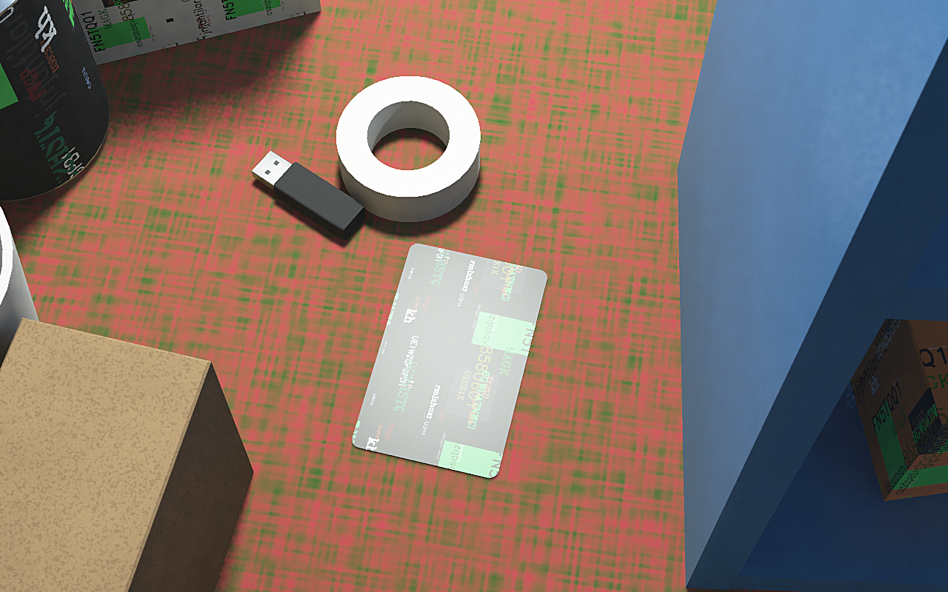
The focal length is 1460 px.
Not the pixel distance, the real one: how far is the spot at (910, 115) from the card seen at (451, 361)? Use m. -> 0.310 meters.
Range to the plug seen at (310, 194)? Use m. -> 0.560 meters.
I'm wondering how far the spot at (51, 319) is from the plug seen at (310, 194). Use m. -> 0.108 meters.
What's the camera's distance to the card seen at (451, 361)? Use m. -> 0.537 meters.
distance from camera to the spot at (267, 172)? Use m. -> 0.567 meters.
